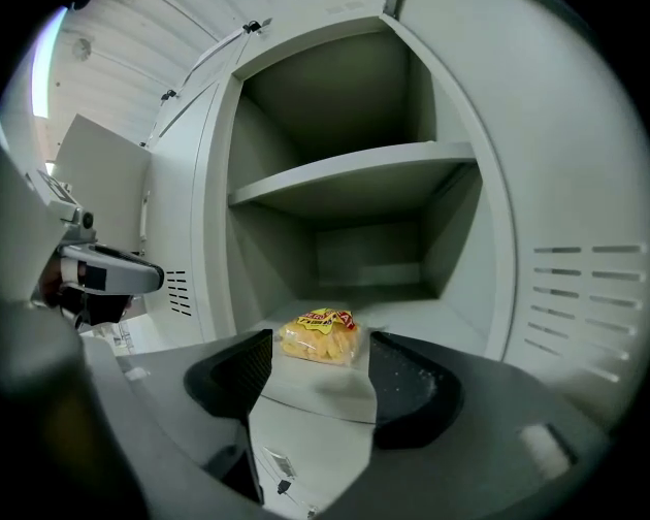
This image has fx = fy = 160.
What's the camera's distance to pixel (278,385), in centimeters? 11.6
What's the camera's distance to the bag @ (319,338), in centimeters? 14.3
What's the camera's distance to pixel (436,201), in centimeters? 25.3
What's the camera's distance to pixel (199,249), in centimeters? 14.1
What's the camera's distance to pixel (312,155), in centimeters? 44.7
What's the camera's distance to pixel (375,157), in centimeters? 13.2
